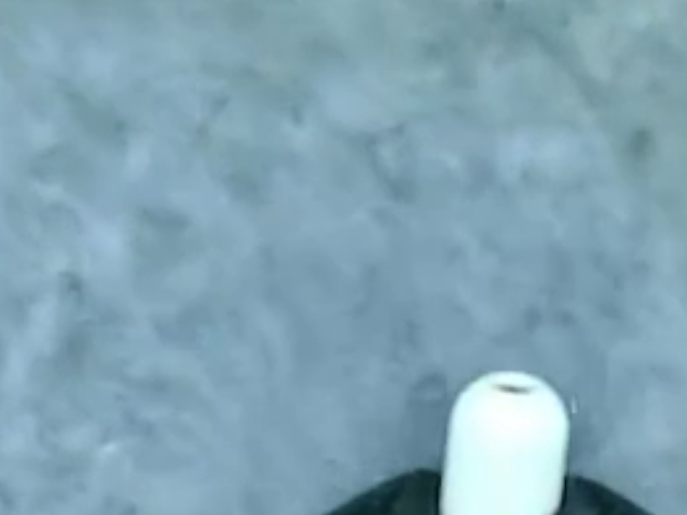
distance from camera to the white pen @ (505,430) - 0.111 metres
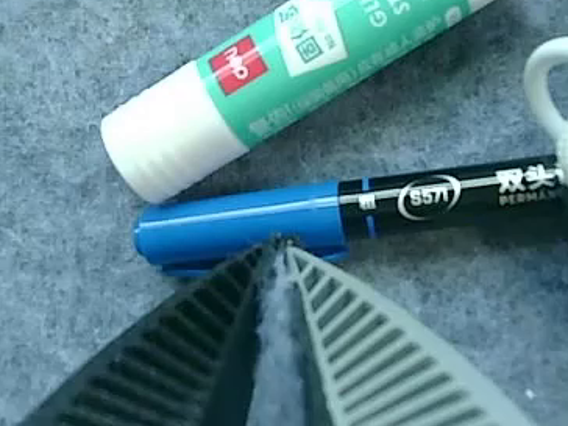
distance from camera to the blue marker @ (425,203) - 0.124 metres
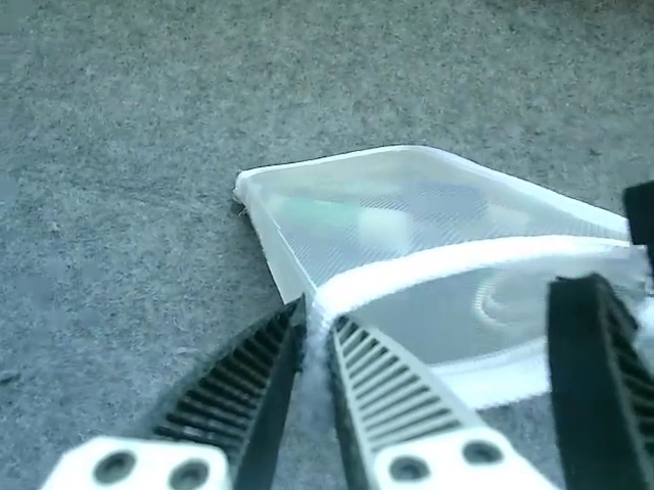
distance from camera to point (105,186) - 0.306 metres
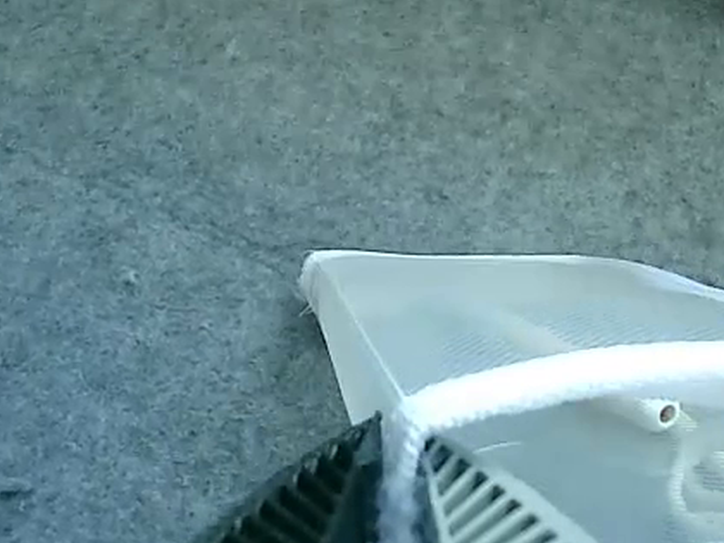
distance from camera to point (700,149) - 0.342 metres
